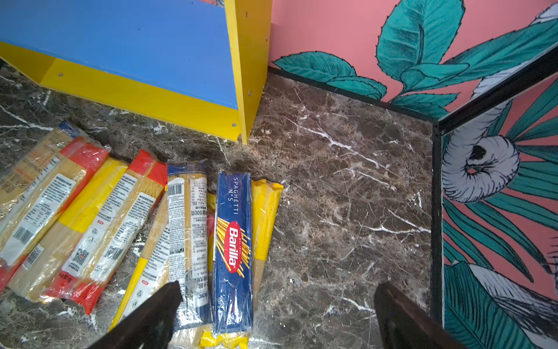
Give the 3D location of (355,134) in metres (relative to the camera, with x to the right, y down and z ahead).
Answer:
(0.216, -0.114, 0.533)

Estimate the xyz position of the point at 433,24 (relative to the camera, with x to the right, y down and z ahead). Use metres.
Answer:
(0.323, -0.297, 0.401)

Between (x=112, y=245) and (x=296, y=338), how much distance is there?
393 millimetres

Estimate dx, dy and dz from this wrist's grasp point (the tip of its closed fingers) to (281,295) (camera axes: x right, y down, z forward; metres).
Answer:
(0.010, 0.177, 0.316)

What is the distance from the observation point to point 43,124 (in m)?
0.445

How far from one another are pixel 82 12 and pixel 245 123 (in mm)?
350

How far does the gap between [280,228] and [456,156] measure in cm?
54.7

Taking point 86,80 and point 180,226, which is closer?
point 180,226

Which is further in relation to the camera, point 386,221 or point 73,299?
point 386,221

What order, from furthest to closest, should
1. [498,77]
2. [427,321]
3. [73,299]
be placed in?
[498,77] > [73,299] > [427,321]

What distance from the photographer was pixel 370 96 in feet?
1.957

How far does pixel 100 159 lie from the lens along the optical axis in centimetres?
40.0

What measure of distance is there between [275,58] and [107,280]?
62.0 centimetres

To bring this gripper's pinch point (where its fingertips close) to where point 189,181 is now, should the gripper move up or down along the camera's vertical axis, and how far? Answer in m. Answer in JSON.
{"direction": "up", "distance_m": 0.046}

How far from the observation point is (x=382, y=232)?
47.1cm

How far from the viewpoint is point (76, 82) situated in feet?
1.540

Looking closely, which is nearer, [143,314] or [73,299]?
[143,314]

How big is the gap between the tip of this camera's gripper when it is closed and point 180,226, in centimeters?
30.6

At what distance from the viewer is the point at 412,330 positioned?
6.9 centimetres

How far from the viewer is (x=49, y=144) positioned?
1.333 feet

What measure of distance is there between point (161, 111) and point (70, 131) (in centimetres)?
18.2

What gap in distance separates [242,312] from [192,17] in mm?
531

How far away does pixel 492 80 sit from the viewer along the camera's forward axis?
1.534 ft

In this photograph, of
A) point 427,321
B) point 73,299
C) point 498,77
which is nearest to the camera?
point 427,321

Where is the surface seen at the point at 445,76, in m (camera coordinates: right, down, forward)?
(0.422, -0.239, 0.487)

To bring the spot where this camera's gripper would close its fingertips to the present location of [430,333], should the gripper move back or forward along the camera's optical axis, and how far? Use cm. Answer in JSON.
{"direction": "back", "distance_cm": 3.3}

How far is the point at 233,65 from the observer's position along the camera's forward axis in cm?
26.6
